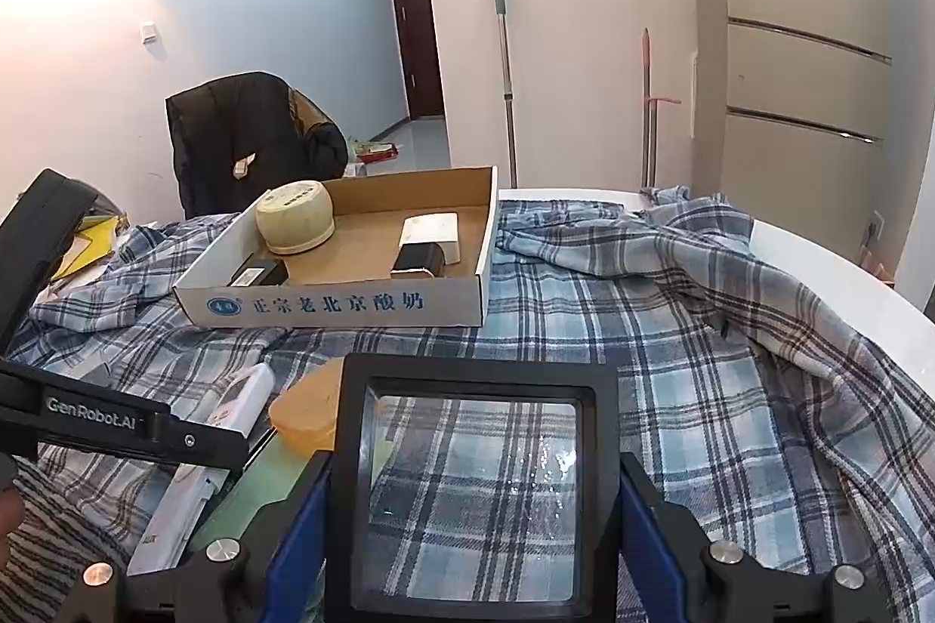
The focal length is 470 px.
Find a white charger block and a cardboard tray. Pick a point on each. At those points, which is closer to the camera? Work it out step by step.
White charger block: pixel (439, 226), depth ≈ 36.0 cm
Cardboard tray: pixel (339, 285), depth ≈ 28.1 cm
Compare the depths: 28.1 < 36.0
Closer: cardboard tray
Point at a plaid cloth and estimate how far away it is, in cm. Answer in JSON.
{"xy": [766, 417], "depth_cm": 20.5}
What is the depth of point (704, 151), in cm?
127.0
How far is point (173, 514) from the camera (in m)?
0.161
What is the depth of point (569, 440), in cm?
11.0
